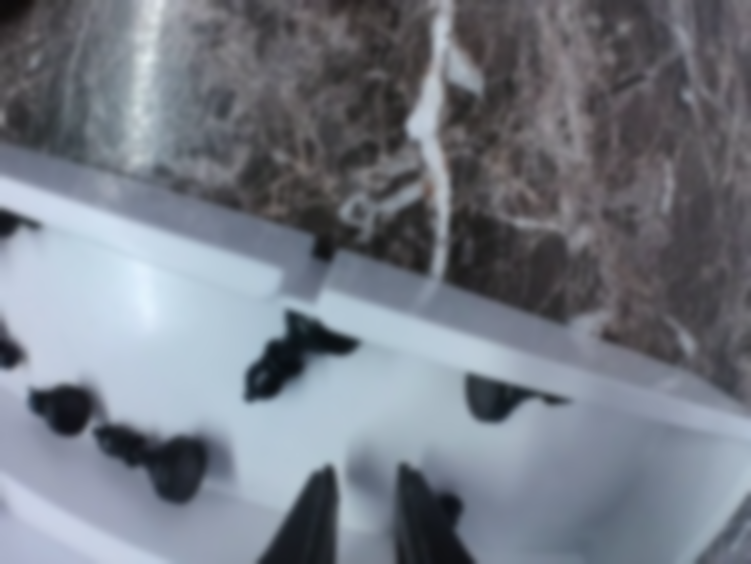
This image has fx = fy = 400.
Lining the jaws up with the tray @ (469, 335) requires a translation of 0.6 inches right and 2.3 inches up.
